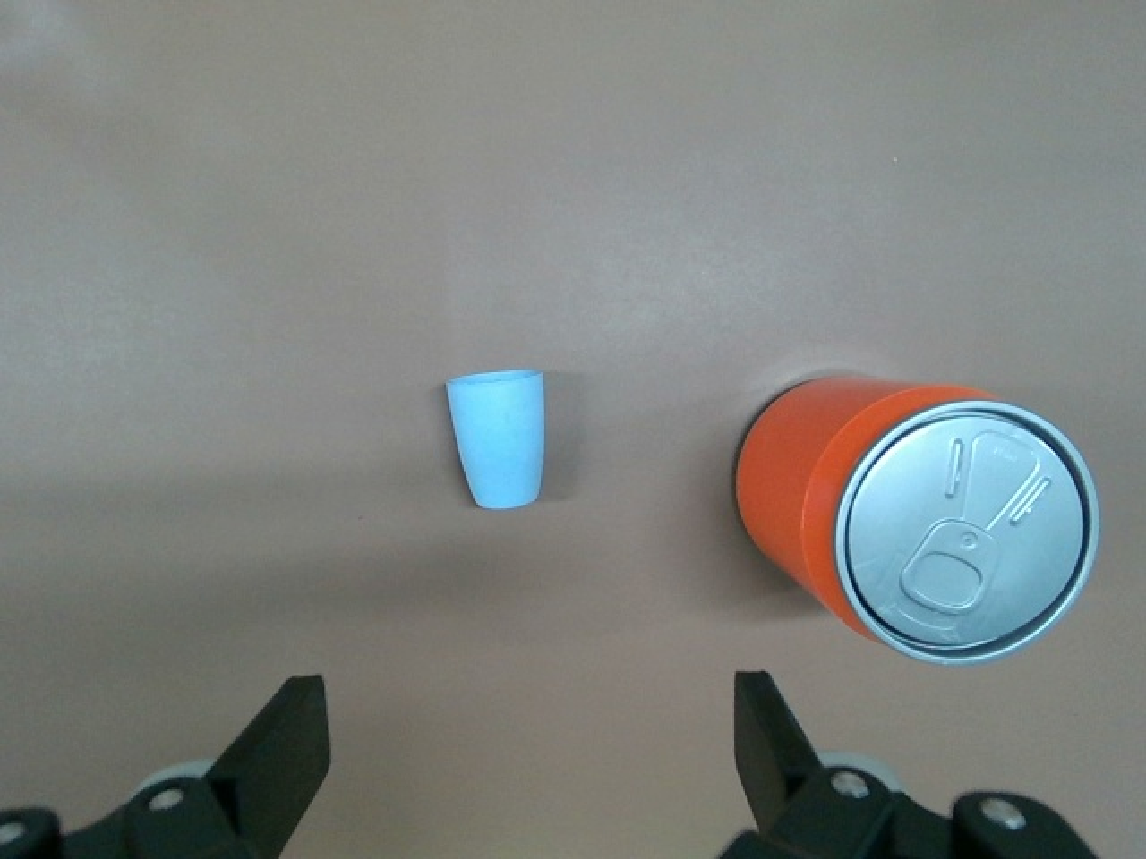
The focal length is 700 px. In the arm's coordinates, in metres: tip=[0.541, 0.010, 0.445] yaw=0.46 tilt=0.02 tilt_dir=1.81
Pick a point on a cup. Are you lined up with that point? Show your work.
Cup: pixel (495, 407)
Where the gripper would land: (557, 452)
Error right in the image ≈ -0.048 m
Error up in the image ≈ 0.044 m
Image right, in the arm's axes = (cos(yaw), sin(yaw)) = (cos(0.46), sin(0.46)) = (0.896, 0.444)
Image up, in the arm's axes = (-sin(yaw), cos(yaw)) = (-0.444, 0.896)
Move = error right × image right + error up × image up = -0.048 × (0.896, 0.444) + 0.044 × (-0.444, 0.896) = (-0.063, 0.018) m
Target = tip + move = (0.541, 0.010) + (-0.063, 0.018) = (0.478, 0.028) m
Length of the move = √((-0.063)² + 0.018²) = 0.066 m
Lined up (within 0.02 m)? 0.066 ≥ 0.02, so no
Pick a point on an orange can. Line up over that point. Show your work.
Orange can: pixel (928, 509)
Where the gripper would land: (557, 452)
Error right in the image ≈ 0.226 m
Error up in the image ≈ -0.014 m
Image right, in the arm's axes = (cos(yaw), sin(yaw)) = (cos(0.46), sin(0.46)) = (0.896, 0.444)
Image up, in the arm's axes = (-sin(yaw), cos(yaw)) = (-0.444, 0.896)
Move = error right × image right + error up × image up = 0.226 × (0.896, 0.444) + (-0.014) × (-0.444, 0.896) = (0.209, 0.088) m
Target = tip + move = (0.541, 0.010) + (0.209, 0.088) = (0.750, 0.098) m
Length of the move = √(0.209² + 0.088²) = 0.227 m
Lined up before moving (within 0.02 m)? 0.227 ≥ 0.02, so no
